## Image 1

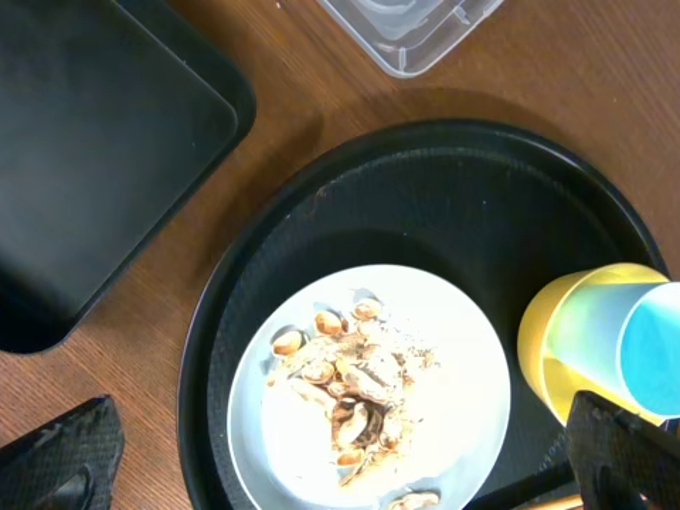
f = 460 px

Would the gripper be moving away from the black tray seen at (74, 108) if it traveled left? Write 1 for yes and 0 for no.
0
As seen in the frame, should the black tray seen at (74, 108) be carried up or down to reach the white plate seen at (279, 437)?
down
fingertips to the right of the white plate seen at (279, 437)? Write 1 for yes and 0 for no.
1
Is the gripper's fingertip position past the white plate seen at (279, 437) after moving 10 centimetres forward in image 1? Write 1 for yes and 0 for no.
0
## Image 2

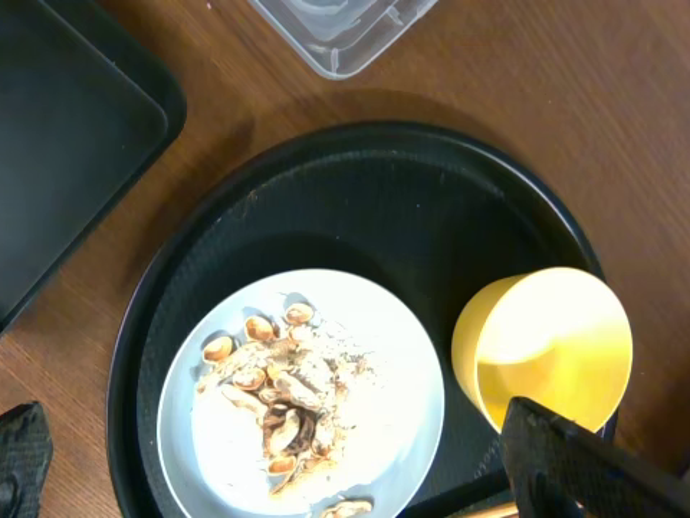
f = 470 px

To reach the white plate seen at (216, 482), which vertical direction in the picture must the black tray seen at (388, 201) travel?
down
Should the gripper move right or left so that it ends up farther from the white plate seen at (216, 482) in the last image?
right
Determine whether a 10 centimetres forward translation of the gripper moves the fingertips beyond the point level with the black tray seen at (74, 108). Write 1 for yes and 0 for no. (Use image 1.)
0
